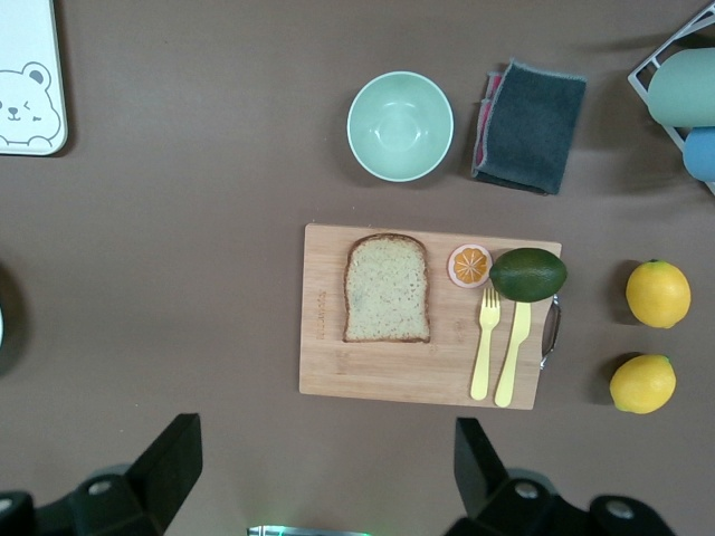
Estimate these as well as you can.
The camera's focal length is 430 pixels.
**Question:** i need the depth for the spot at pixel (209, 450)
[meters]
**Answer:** Estimated at 0.640 meters.

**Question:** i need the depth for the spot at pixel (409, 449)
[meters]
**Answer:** Estimated at 0.630 meters.

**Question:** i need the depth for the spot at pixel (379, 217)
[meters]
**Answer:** Estimated at 0.561 meters.

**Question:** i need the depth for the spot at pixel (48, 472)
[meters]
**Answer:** Estimated at 0.655 meters.

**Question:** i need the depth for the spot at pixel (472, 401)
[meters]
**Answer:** Estimated at 0.600 meters.

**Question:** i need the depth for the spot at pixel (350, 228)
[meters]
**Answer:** Estimated at 0.554 meters.

